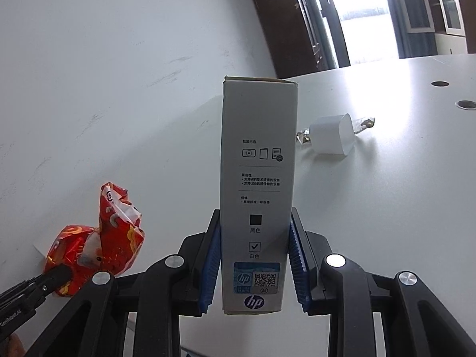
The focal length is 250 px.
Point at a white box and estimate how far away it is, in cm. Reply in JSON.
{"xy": [258, 108], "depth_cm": 9.5}
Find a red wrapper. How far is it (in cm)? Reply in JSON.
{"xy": [110, 247], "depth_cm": 18.1}
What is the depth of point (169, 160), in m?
0.642
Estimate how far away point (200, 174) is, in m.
0.505
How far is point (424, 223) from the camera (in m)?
0.211
